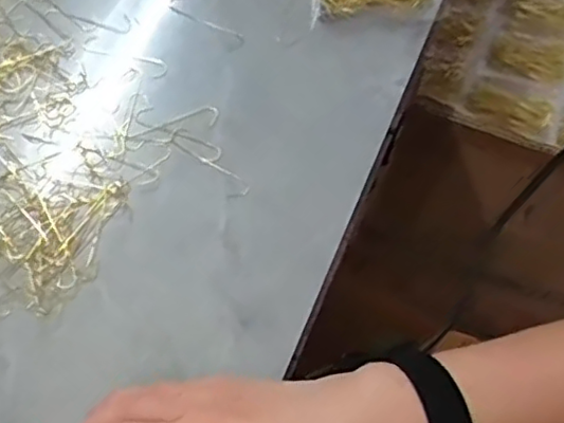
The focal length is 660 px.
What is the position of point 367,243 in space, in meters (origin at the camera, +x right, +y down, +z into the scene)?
(0.101, 0.040, 0.855)

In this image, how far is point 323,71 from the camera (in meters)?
0.463

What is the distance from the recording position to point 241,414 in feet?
1.043

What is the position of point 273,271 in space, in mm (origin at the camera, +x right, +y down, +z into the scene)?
(-6, 36, 400)

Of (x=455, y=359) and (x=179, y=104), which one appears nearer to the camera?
(x=455, y=359)

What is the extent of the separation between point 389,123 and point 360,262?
466 mm

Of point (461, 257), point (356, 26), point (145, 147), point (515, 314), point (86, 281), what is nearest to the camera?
point (86, 281)

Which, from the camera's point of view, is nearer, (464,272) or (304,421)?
(304,421)

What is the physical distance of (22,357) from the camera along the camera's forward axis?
13.91 inches

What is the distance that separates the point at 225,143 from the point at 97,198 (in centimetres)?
9.0

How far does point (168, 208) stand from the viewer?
1.332 feet

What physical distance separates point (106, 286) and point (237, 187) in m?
0.102

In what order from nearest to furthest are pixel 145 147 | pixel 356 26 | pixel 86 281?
pixel 86 281 < pixel 145 147 < pixel 356 26

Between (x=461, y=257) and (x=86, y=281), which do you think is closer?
(x=86, y=281)

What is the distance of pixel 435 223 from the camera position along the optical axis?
0.755 m

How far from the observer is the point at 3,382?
34.5 centimetres

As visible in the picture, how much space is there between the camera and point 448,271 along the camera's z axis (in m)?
0.845

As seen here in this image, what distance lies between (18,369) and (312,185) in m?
0.208

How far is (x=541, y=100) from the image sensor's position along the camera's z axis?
0.724 meters

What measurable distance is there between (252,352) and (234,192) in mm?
100

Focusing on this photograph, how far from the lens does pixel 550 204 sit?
2.048 ft

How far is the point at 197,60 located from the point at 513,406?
281mm

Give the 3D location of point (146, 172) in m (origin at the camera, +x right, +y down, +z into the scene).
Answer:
(-0.086, -0.025, 0.414)
